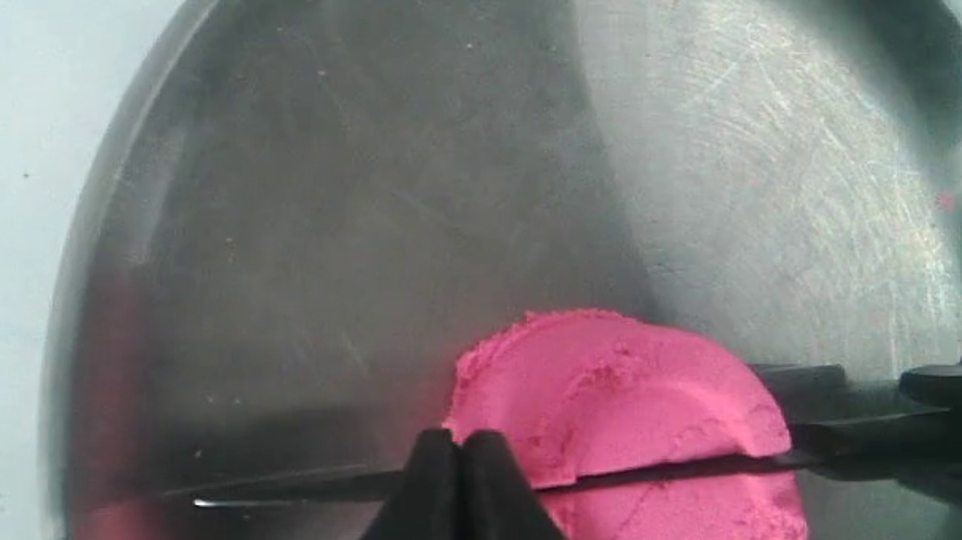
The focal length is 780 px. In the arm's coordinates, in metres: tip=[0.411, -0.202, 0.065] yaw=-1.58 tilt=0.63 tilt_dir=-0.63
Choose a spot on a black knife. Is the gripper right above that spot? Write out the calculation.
Black knife: at (297, 486)
Spot straight below the gripper: (392, 467)
Offset right in the picture ≈ -0.018 m
Offset up in the picture ≈ -0.003 m
Picture right, in the arm's axes = (cos(yaw), sin(yaw)) = (cos(-1.58), sin(-1.58)) = (-0.009, -1.000)
Picture up, in the arm's axes = (-sin(yaw), cos(yaw)) = (1.000, -0.009)
Move = offset right × picture right + offset up × picture up = -0.018 × (-0.009, -1.000) + (-0.003) × (1.000, -0.009) = (-0.003, 0.018) m
Target = tip + move = (0.411, -0.202) + (-0.003, 0.018) = (0.408, -0.184) m
Length of the move = √((-0.003)² + 0.018²) = 0.018 m
Lined up (within 0.02 m)? 0.018 < 0.02, so yes
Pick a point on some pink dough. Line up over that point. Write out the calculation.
Pink dough: at (653, 536)
Spot straight below the gripper: (392, 467)
Offset right in the picture ≈ 0.038 m
Offset up in the picture ≈ -0.011 m
Picture right, in the arm's axes = (cos(yaw), sin(yaw)) = (cos(-1.58), sin(-1.58)) = (-0.009, -1.000)
Picture up, in the arm's axes = (-sin(yaw), cos(yaw)) = (1.000, -0.009)
Move = offset right × picture right + offset up × picture up = 0.038 × (-0.009, -1.000) + (-0.011) × (1.000, -0.009) = (-0.011, -0.038) m
Target = tip + move = (0.411, -0.202) + (-0.011, -0.038) = (0.400, -0.240) m
Length of the move = √((-0.011)² + (-0.038)²) = 0.040 m
Lined up before moving (within 0.02 m)? 0.040 ≥ 0.02, so no
